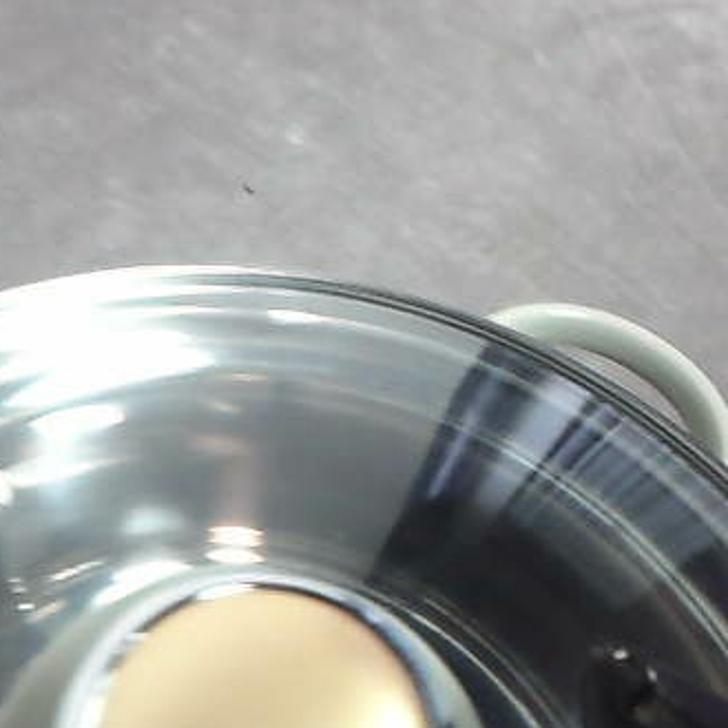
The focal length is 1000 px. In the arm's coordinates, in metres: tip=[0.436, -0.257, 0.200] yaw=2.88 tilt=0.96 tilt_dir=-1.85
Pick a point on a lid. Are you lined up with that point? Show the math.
Lid: pixel (47, 474)
Spot straight below the gripper: (247, 677)
Error right in the picture ≈ -0.042 m
Error up in the picture ≈ 0.073 m
Picture right, in the arm's axes = (cos(yaw), sin(yaw)) = (cos(2.88), sin(2.88)) = (-0.966, 0.259)
Picture up, in the arm's axes = (-sin(yaw), cos(yaw)) = (-0.259, -0.966)
Move = error right × picture right + error up × picture up = -0.042 × (-0.966, 0.259) + 0.073 × (-0.259, -0.966) = (0.022, -0.081) m
Goal = tip + move = (0.436, -0.257) + (0.022, -0.081) = (0.458, -0.338) m
Length of the move = √(0.022² + (-0.081)²) = 0.084 m
Lined up (within 0.02 m)? 0.084 ≥ 0.02, so no
